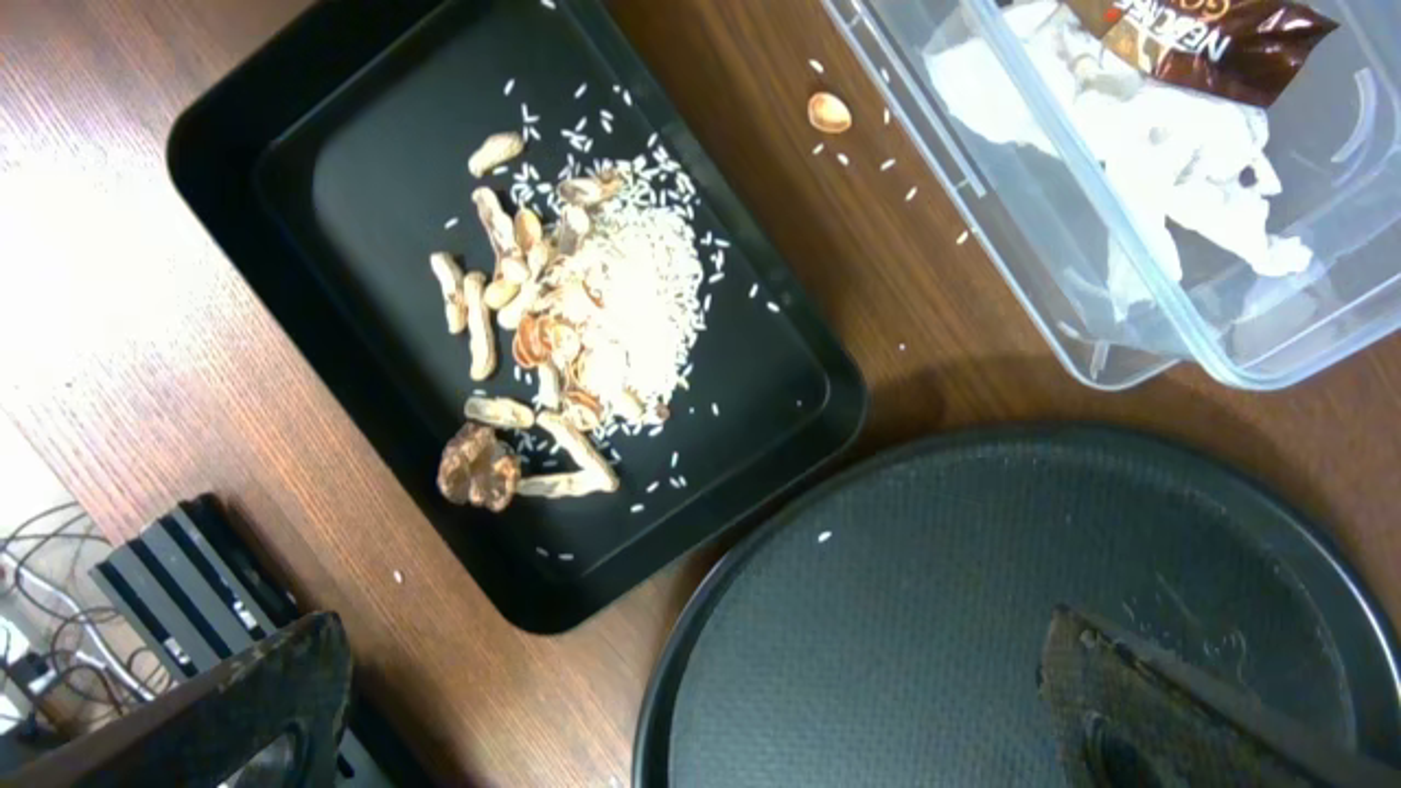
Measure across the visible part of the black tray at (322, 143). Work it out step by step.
Real size ≈ 19.3 cm
Edge pixels: (340, 400), (694, 143)
Apparent size = sqrt((694 - 340)^2 + (400 - 143)^2) = 437 px
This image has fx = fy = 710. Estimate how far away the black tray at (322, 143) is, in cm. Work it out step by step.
Distance from the camera = focal length * real size / apparent size = 710 * 19.3 / 437 = 31.4 cm
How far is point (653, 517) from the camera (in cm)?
34.0
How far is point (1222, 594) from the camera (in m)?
0.334
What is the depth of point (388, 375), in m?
0.336
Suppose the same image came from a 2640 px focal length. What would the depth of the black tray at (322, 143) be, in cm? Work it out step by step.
Distance from the camera = focal length * real size / apparent size = 2640 * 19.3 / 437 = 116.6 cm
